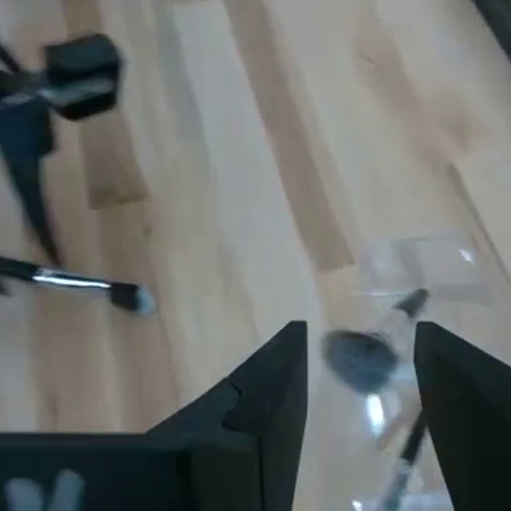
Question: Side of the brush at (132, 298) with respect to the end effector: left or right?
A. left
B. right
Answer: A

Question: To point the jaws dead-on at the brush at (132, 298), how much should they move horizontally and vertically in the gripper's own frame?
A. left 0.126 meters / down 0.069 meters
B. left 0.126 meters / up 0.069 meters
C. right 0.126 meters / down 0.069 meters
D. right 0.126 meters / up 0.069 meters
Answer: A

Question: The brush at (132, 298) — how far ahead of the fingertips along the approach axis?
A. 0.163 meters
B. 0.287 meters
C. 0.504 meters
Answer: A

